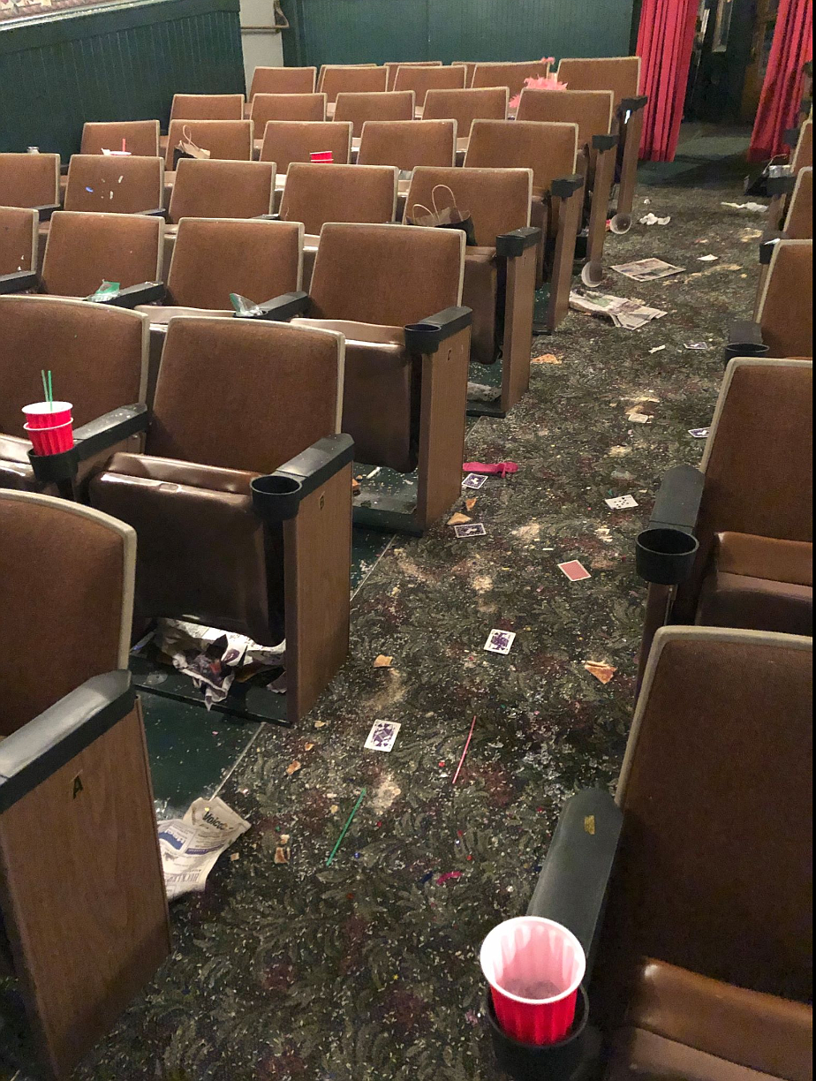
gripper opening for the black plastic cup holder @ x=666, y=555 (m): 0.09
